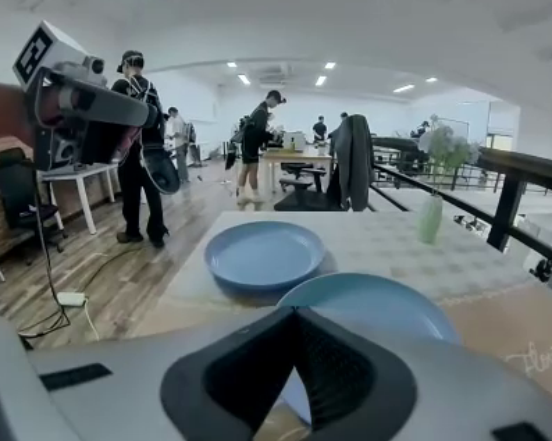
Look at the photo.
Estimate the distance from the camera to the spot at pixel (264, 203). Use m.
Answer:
Somewhere near 3.08 meters.
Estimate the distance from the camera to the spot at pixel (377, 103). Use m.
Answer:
Somewhere near 4.53 meters.
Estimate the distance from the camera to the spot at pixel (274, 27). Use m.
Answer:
Somewhere near 2.37 meters.
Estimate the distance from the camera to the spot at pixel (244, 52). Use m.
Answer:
Somewhere near 2.61 meters.
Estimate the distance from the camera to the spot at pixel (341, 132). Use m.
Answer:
Somewhere near 1.30 meters.
